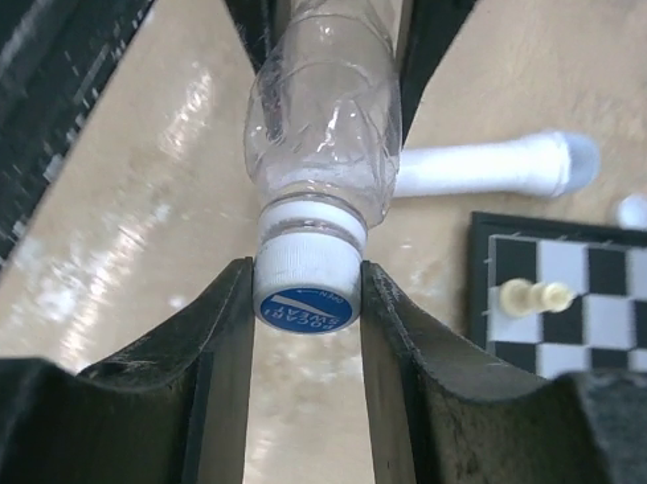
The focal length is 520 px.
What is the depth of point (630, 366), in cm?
35.8
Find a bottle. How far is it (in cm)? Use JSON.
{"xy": [322, 134], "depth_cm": 15.3}
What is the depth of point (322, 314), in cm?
13.7
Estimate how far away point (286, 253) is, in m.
0.133
